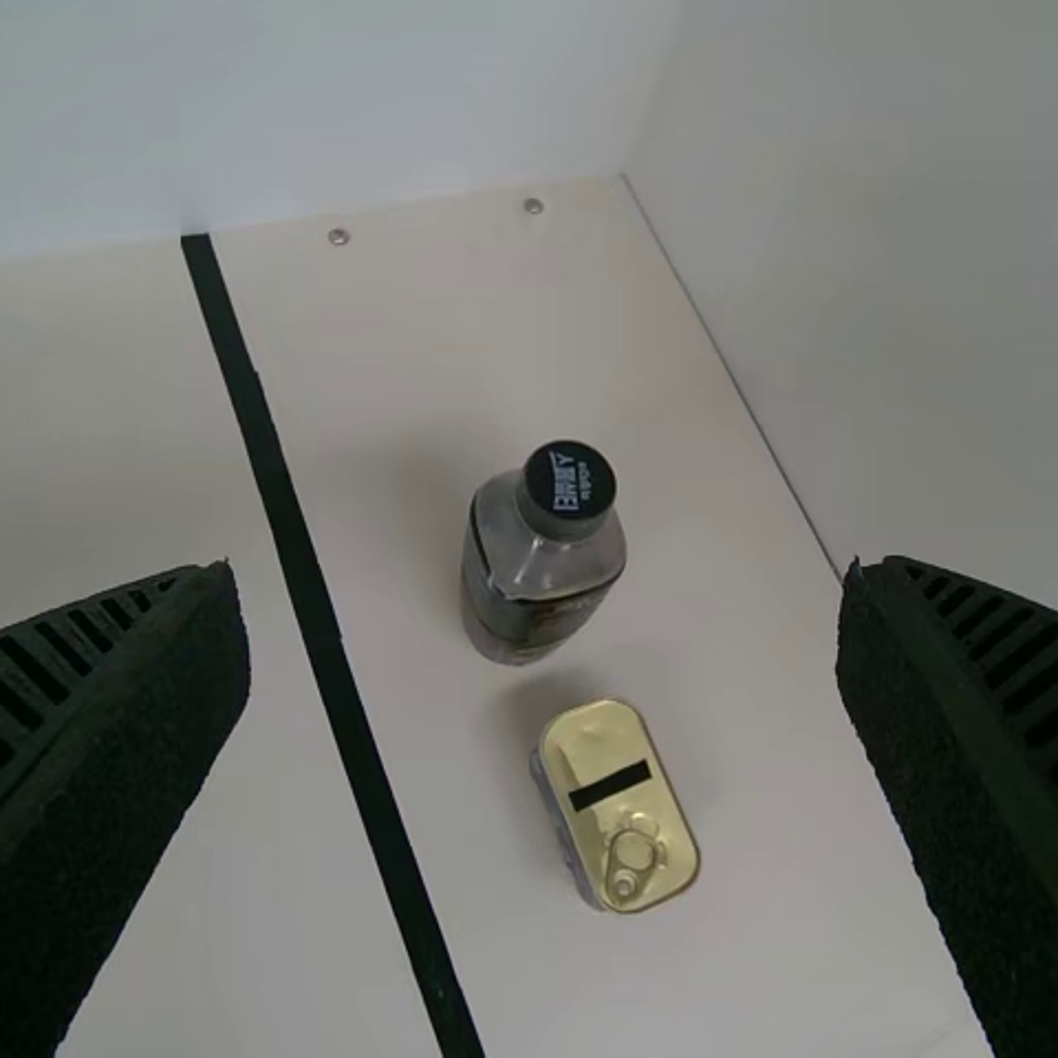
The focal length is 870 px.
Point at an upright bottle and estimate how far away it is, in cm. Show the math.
Pixel: (538, 563)
Endpoints: (463, 553), (627, 553)
Size in the image = 627 - 463 = 164 px
Actual size ~ 7.6 cm
Depth = focal length * actual size / size in the image = 870 * 7.6 / 164 = 40.3 cm
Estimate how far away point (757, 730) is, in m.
0.506
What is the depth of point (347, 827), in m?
0.432
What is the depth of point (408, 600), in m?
0.490
